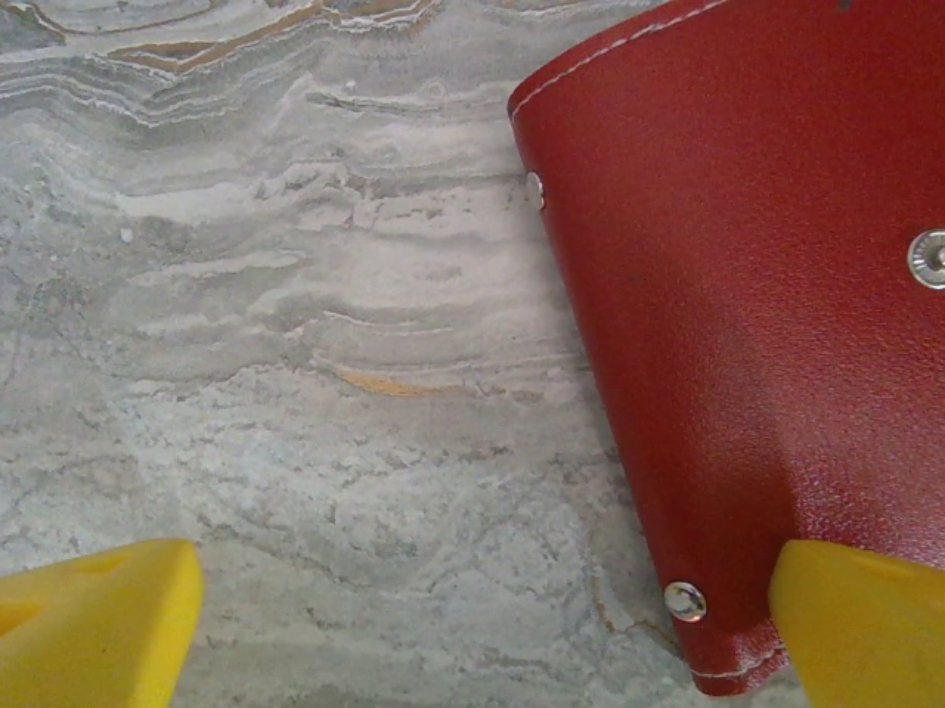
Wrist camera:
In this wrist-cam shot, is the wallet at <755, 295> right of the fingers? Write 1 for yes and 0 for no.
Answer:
1
